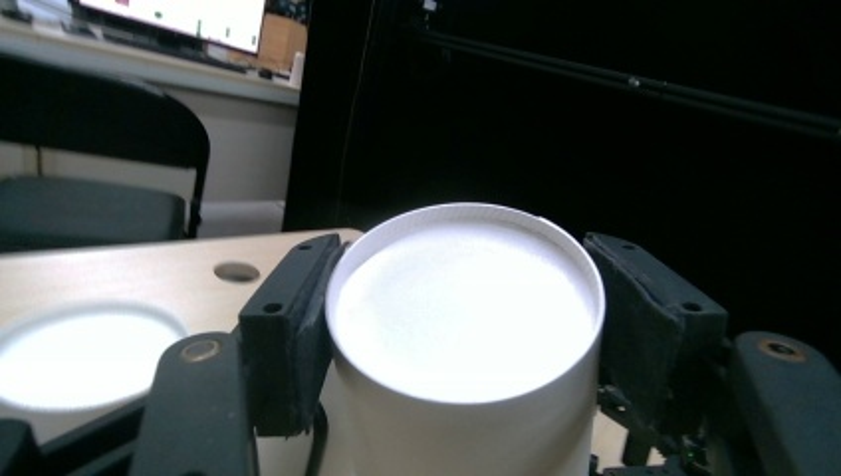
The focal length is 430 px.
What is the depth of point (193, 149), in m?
0.87
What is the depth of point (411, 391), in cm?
7.0
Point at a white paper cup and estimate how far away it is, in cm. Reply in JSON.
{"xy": [465, 292], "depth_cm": 9.0}
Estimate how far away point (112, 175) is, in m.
1.35
